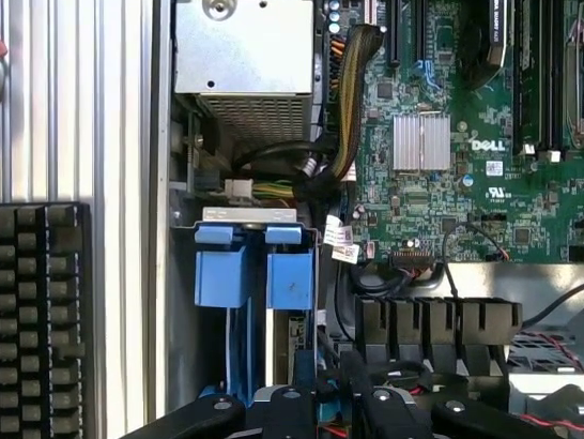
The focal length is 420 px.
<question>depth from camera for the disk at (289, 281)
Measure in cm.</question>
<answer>Approx. 19.8 cm.</answer>
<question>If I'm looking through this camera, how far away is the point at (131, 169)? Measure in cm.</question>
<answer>Approx. 36.8 cm.</answer>
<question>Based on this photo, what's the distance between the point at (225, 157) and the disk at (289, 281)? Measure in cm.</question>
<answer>Approx. 9.9 cm.</answer>
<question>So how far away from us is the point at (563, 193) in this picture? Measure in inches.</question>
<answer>Approx. 13.1 in.</answer>
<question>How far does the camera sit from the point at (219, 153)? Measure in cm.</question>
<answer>Approx. 24.5 cm.</answer>
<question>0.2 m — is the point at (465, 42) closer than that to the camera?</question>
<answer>No.</answer>
